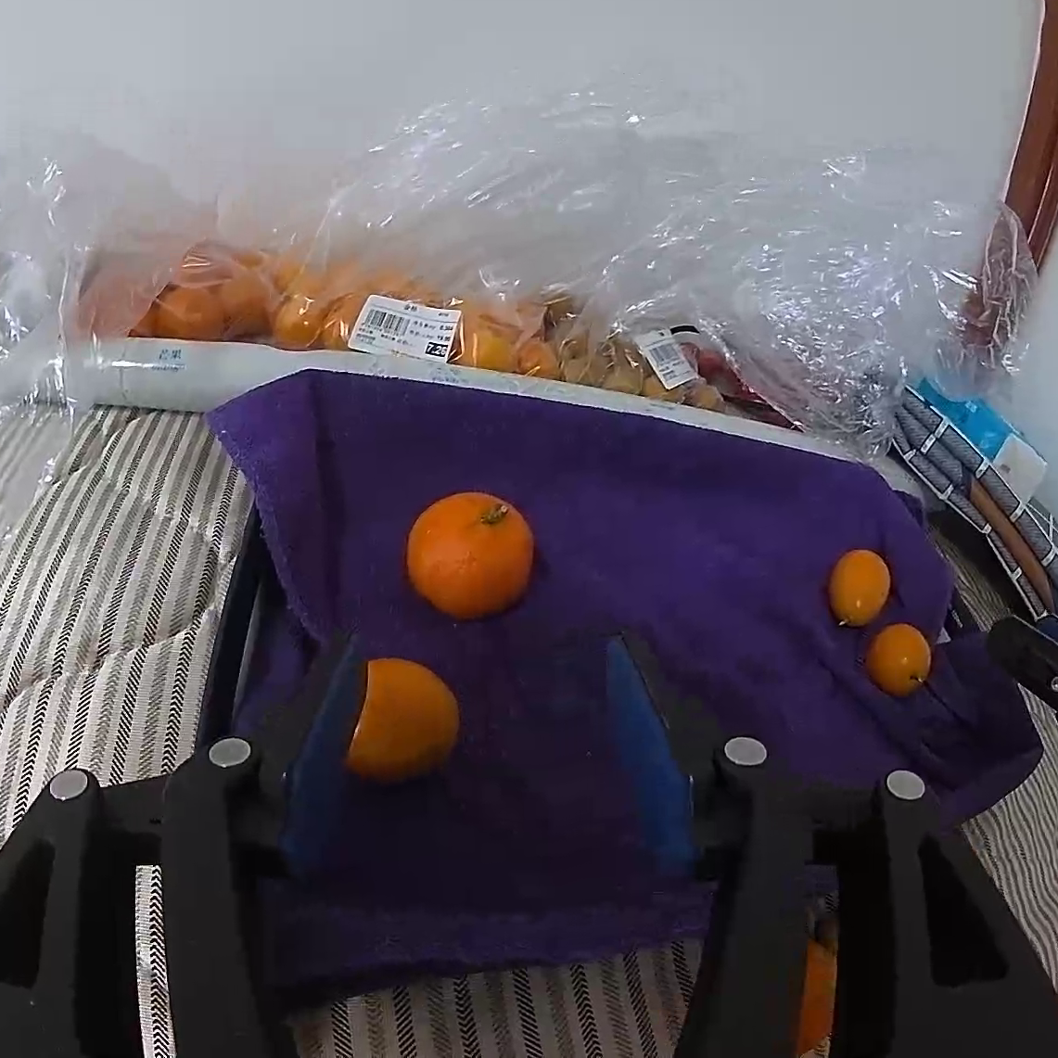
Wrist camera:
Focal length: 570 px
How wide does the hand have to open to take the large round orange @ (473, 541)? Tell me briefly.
The large round orange @ (473, 541) is roughly 41 millimetres across.

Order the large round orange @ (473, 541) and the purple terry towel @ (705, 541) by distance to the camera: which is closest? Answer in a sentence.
In the depth comparison of the large round orange @ (473, 541) and the purple terry towel @ (705, 541), the closer one is the large round orange.

